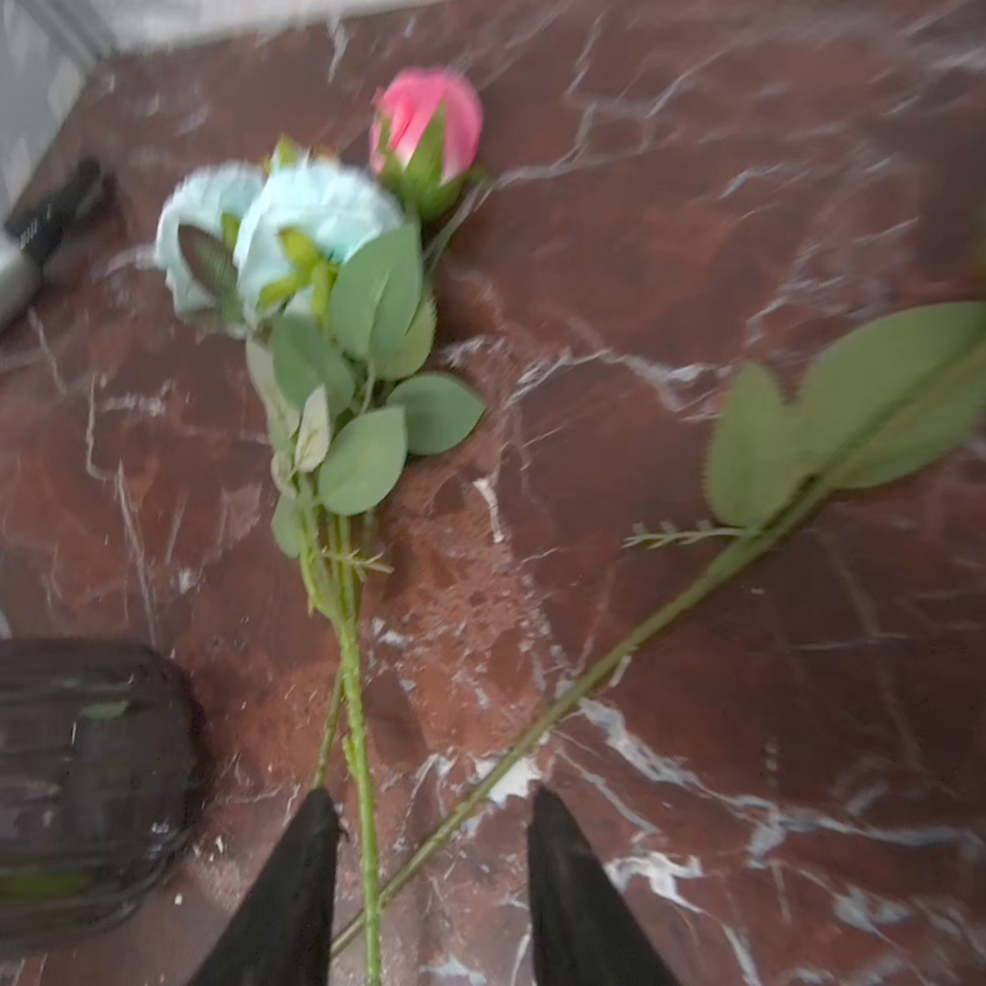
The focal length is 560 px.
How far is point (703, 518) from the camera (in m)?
0.19
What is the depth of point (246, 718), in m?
0.24
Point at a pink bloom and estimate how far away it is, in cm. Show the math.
Position in the image: (420, 90)
Opposite edges: (377, 116), (481, 131)
Size in pixels = sqrt((481 - 377)^2 + (131 - 116)^2) = 105 px
Actual size: about 5.0 cm
Distance from the camera = focal length * actual size / size in pixels = 560 * 5.0 / 105 = 26.7 cm
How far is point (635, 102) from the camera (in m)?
0.26
